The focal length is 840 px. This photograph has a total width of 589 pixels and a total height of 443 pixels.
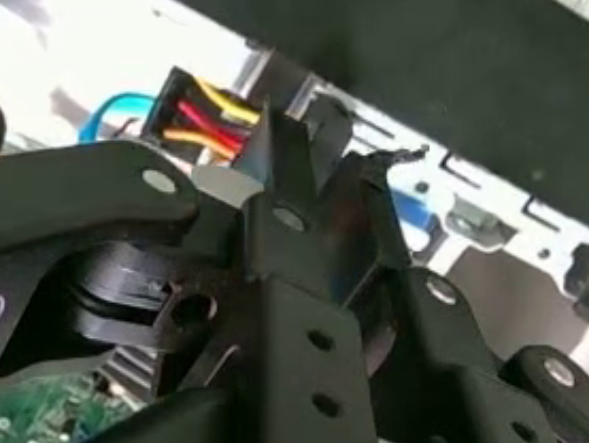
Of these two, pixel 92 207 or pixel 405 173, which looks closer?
pixel 92 207

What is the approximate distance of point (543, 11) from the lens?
164 mm

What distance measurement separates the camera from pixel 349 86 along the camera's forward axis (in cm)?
16.9

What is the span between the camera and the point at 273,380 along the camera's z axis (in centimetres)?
8.2

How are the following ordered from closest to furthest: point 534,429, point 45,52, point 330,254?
point 534,429
point 330,254
point 45,52

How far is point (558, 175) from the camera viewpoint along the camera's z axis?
18.0cm

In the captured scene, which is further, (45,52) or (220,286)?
(45,52)

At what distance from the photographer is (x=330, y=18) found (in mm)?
163

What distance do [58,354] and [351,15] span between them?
0.299ft

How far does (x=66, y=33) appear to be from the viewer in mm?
338

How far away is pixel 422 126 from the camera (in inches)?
6.85

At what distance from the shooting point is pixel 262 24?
0.534ft

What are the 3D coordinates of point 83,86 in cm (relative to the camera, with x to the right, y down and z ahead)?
(-8.8, -5.7, 34.9)

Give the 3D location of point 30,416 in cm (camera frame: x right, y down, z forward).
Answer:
(-13.2, 9.7, 41.1)

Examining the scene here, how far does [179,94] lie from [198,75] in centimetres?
2.2

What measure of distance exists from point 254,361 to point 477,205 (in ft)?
0.41

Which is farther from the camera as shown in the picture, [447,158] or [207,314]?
[447,158]

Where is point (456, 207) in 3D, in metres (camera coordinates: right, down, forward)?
(0.038, -0.003, 0.204)

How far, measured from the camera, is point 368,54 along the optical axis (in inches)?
6.55

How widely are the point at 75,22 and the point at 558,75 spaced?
0.22m

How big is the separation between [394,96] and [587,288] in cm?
7.0

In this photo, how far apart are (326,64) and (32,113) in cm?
22.3

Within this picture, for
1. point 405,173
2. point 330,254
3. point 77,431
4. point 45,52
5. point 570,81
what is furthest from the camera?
point 77,431
